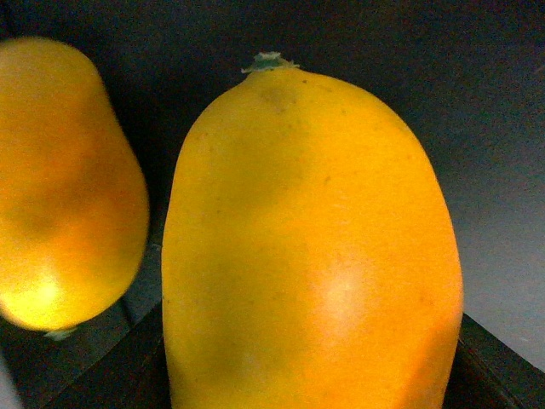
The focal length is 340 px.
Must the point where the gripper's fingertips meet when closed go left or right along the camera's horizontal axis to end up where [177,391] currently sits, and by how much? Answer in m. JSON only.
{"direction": "left", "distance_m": 0.027}

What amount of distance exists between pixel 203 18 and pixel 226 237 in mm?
136

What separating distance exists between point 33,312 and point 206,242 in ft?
0.321

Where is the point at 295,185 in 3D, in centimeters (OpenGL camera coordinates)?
(0.4, 0.4, -6.0)

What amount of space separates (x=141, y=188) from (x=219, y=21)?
84 millimetres

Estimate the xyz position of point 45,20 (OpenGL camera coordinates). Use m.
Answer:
(-0.117, 0.097, -0.173)

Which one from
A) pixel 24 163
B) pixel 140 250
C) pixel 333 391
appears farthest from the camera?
pixel 140 250

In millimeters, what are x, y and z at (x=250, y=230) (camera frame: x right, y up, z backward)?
(-4, -4, -60)

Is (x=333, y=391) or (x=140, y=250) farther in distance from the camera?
(x=140, y=250)

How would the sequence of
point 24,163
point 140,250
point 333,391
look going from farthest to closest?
1. point 140,250
2. point 24,163
3. point 333,391

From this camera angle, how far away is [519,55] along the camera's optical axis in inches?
5.20

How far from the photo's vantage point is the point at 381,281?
6.0 centimetres

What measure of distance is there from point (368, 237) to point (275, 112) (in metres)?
0.029

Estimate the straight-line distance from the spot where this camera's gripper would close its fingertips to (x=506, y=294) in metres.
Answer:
0.096

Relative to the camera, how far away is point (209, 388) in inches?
2.40

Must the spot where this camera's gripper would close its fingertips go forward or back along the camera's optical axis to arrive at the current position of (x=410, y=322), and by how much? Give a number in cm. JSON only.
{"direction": "back", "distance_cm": 3.9}

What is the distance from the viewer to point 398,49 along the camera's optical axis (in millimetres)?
141

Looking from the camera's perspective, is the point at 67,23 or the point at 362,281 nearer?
the point at 362,281

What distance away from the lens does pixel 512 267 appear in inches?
5.38

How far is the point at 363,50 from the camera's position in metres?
0.144

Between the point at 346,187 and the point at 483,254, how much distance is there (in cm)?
10.9

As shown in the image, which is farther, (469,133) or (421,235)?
(469,133)

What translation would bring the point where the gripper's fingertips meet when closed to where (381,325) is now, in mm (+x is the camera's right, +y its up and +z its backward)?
(11, 2, 41)

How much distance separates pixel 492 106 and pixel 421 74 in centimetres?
3.0

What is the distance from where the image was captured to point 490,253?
138 millimetres

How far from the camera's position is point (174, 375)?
6.6 cm

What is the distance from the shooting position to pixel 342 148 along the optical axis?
0.062 m
